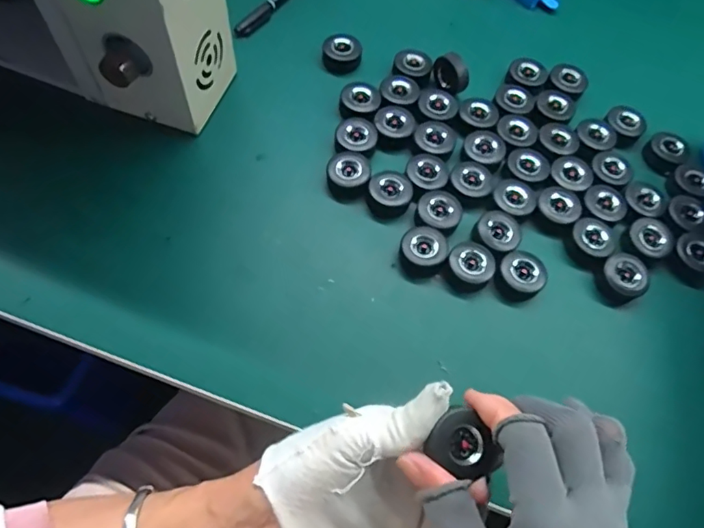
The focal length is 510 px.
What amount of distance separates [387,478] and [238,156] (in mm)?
288

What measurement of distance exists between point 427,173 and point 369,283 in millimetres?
111

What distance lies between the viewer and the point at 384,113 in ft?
1.495

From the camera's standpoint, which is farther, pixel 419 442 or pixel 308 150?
pixel 308 150

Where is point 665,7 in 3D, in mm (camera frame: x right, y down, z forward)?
(360, -294, 584)

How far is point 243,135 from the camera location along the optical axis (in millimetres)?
449

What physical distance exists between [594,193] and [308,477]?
333 millimetres

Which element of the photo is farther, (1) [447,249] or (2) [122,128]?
(2) [122,128]

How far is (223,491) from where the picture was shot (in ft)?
0.975

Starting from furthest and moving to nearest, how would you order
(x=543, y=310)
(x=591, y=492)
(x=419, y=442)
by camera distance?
(x=543, y=310), (x=419, y=442), (x=591, y=492)

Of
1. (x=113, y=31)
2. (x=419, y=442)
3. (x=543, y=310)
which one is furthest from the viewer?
(x=543, y=310)

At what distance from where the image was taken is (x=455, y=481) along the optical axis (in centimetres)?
25.4

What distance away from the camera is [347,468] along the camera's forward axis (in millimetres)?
275

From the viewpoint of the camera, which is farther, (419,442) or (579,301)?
(579,301)

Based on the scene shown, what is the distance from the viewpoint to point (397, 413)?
11.18 inches

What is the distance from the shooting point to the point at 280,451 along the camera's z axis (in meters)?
0.291

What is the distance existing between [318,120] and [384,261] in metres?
0.151

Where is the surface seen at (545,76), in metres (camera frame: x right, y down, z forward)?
(0.190, -0.184, 0.498)

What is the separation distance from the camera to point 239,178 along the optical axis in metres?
0.436

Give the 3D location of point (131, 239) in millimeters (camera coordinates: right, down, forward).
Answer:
(-178, -20, 409)

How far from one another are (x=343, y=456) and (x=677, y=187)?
1.284 feet

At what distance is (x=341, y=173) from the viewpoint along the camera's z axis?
0.428m

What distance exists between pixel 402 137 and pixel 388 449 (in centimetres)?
27.6
